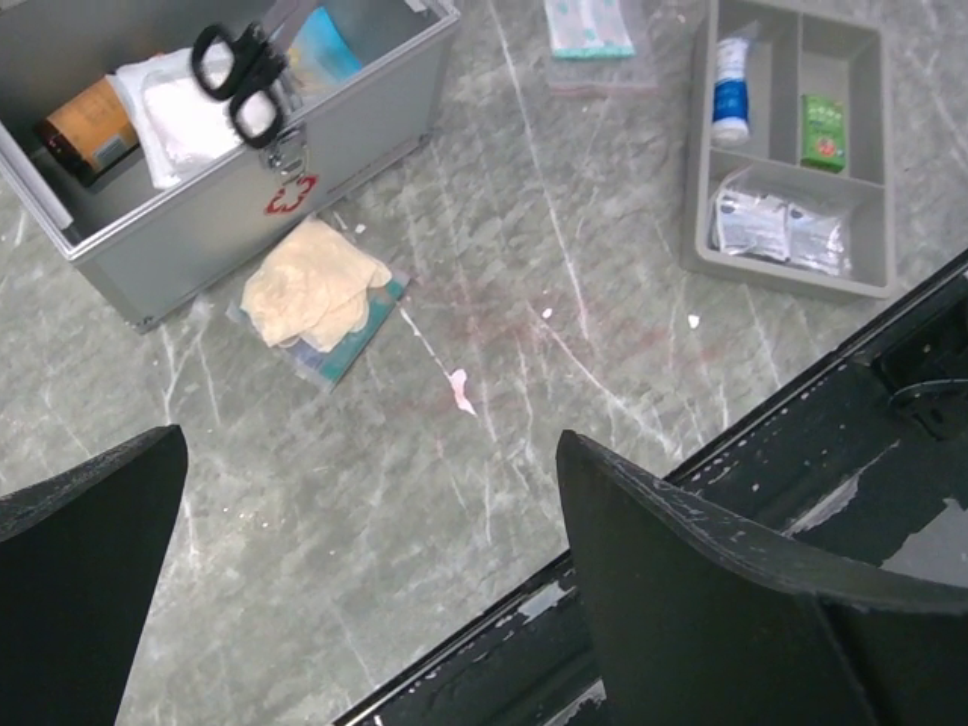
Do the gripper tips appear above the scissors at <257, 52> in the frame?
no
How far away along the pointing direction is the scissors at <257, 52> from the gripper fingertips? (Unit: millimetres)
222 mm
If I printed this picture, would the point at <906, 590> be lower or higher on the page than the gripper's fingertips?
lower
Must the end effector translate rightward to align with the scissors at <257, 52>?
no
